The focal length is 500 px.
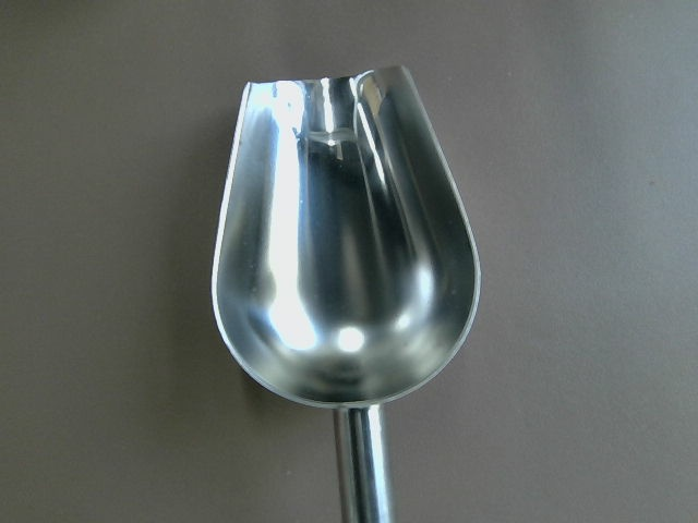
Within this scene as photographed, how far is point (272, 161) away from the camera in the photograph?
0.214 meters

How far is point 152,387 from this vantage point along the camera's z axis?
223mm

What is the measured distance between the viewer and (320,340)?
0.648ft

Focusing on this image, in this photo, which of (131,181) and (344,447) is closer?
(344,447)

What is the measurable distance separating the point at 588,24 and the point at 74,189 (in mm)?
252

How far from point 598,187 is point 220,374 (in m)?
0.188

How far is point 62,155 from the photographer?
23.6 cm

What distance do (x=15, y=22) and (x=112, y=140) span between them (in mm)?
80

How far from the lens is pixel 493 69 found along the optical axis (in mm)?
235

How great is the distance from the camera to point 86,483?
21.9 centimetres

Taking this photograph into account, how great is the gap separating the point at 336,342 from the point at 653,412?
0.140 m

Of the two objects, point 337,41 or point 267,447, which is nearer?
point 267,447

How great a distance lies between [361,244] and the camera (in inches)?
8.19

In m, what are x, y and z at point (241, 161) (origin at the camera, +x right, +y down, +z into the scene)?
(-0.044, -0.040, 0.205)

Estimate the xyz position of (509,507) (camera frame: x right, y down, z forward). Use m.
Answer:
(0.067, 0.105, 0.213)

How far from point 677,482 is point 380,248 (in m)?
0.160

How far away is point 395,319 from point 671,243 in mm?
130

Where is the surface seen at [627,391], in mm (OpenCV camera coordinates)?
(119, 57, 216)

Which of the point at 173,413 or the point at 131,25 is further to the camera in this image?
the point at 131,25

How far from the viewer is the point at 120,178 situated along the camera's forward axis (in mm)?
234

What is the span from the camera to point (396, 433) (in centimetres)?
21.7
